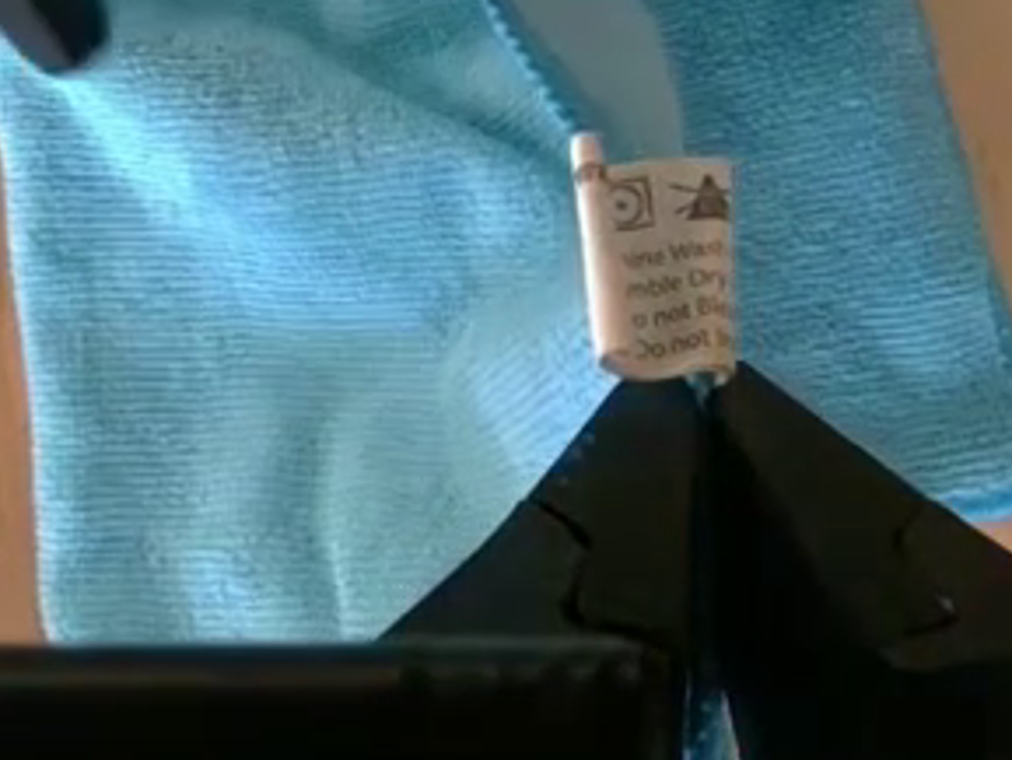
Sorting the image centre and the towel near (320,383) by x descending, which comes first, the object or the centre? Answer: the centre
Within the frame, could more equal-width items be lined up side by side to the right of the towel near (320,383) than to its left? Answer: yes
